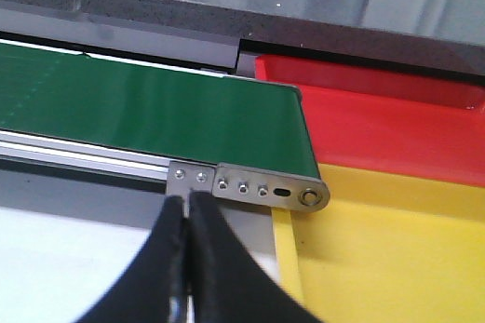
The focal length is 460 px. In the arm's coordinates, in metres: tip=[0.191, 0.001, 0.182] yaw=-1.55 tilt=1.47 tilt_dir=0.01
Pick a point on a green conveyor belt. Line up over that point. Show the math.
Green conveyor belt: pixel (159, 111)
Where the gripper would land: below the picture
Error right in the picture ~ -0.014 m
Error up in the picture ~ 0.248 m
Picture right, in the arm's axes = (cos(yaw), sin(yaw)) = (cos(-1.55), sin(-1.55)) = (0.021, -1.000)
Picture up, in the arm's axes = (-sin(yaw), cos(yaw)) = (1.000, 0.021)
Move = error right * picture right + error up * picture up = -0.014 * (0.021, -1.000) + 0.248 * (1.000, 0.021) = (0.248, 0.019) m
Goal = tip + move = (0.191, 0.001) + (0.248, 0.019) = (0.439, 0.020) m
Length of the move = sqrt(0.248**2 + 0.019**2) = 0.249 m
Already lined up (within 0.02 m)? 0.249 >= 0.02, so no
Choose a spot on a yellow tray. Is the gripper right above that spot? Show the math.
Yellow tray: pixel (386, 263)
Where the gripper would land: below the picture
Error right in the picture ~ 0.168 m
Error up in the picture ~ 0.171 m
Picture right, in the arm's axes = (cos(yaw), sin(yaw)) = (cos(-1.55), sin(-1.55)) = (0.021, -1.000)
Picture up, in the arm's axes = (-sin(yaw), cos(yaw)) = (1.000, 0.021)
Move = error right * picture right + error up * picture up = 0.168 * (0.021, -1.000) + 0.171 * (1.000, 0.021) = (0.175, -0.164) m
Goal = tip + move = (0.191, 0.001) + (0.175, -0.164) = (0.366, -0.163) m
Length of the move = sqrt(0.175**2 + (-0.164)**2) = 0.240 m
Lined up (within 0.02 m)? 0.240 >= 0.02, so no
